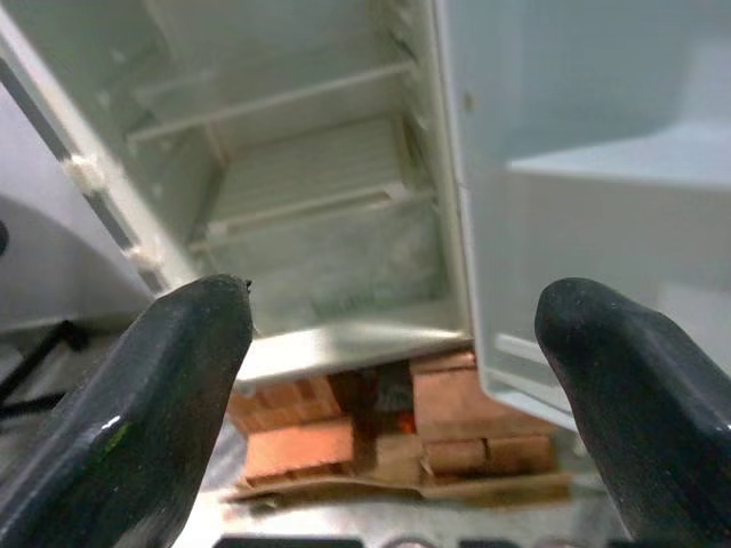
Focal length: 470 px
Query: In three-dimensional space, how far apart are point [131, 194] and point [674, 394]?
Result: 61.0 cm
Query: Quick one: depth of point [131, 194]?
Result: 56.2 cm
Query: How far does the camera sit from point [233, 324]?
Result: 8.9 cm
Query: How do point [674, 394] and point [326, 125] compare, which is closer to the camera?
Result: point [674, 394]
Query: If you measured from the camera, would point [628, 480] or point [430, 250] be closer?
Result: point [628, 480]
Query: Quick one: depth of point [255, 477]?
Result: 81.4 cm
